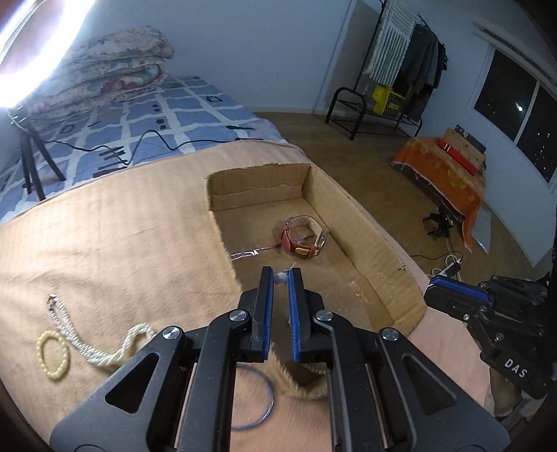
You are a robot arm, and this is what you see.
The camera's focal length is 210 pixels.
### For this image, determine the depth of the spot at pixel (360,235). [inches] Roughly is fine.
10 in

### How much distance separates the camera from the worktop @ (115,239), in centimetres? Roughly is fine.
22 cm

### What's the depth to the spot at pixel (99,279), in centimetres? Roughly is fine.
18 cm

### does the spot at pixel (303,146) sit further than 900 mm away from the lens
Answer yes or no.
yes

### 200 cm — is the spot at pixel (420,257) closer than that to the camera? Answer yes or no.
yes

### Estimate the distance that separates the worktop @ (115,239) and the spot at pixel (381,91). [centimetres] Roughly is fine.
215 cm

